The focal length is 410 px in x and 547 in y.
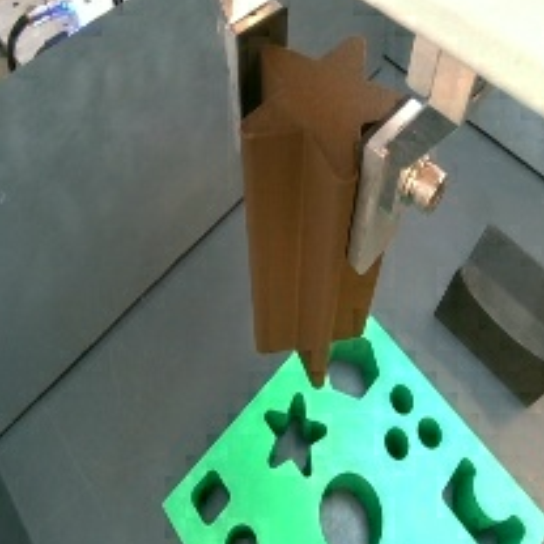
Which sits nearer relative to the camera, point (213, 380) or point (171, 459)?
point (171, 459)

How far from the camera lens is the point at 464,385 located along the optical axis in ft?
1.406

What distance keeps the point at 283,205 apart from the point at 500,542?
34.4 centimetres

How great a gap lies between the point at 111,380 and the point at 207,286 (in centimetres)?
12.8

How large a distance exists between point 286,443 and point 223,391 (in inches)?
3.04

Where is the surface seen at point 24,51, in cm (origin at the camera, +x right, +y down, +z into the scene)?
(-35.0, -23.5, 58.3)

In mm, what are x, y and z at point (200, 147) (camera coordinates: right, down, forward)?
(-85, -111, 489)

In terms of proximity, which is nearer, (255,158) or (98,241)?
(255,158)

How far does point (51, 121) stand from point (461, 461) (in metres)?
0.451

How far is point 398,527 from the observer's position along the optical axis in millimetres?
329

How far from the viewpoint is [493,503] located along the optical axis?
336mm

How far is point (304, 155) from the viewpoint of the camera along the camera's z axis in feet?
0.436

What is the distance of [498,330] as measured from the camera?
399 millimetres

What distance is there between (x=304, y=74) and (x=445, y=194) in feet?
1.488

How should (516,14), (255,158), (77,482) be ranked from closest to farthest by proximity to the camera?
(516,14), (255,158), (77,482)

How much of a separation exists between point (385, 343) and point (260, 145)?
0.300 metres

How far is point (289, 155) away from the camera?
133 millimetres

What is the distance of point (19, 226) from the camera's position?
39.6 centimetres

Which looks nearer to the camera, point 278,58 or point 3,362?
point 278,58

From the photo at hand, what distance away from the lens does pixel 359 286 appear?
0.171m

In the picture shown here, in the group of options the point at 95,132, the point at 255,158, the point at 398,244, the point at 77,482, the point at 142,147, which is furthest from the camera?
the point at 398,244

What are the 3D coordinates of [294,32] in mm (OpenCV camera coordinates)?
(30, -244, 553)

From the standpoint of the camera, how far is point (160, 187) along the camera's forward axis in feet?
1.533
